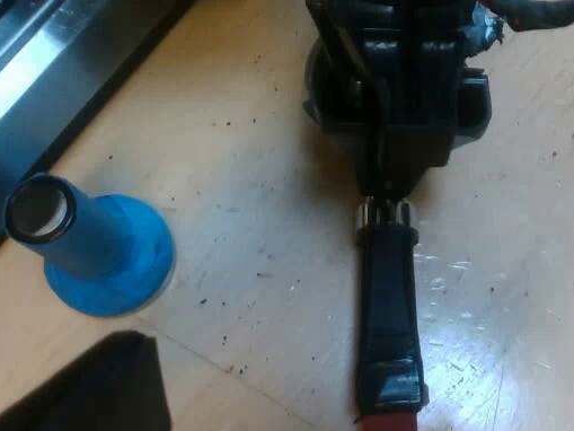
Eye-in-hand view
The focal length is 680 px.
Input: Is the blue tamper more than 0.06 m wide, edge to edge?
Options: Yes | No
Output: No
